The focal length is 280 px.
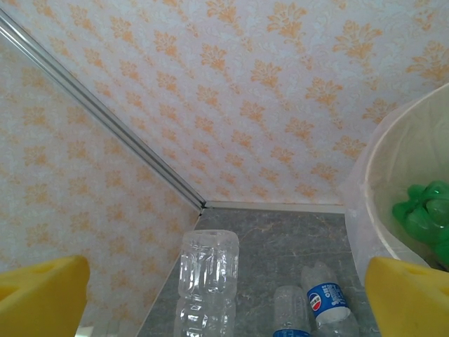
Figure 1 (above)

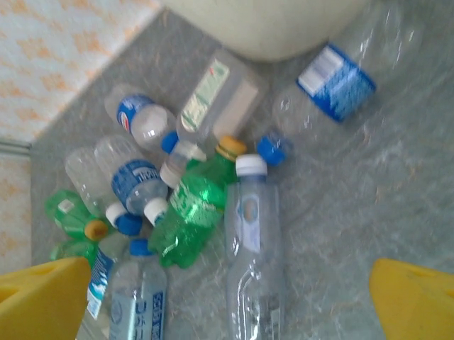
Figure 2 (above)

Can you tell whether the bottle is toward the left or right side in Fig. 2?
Left
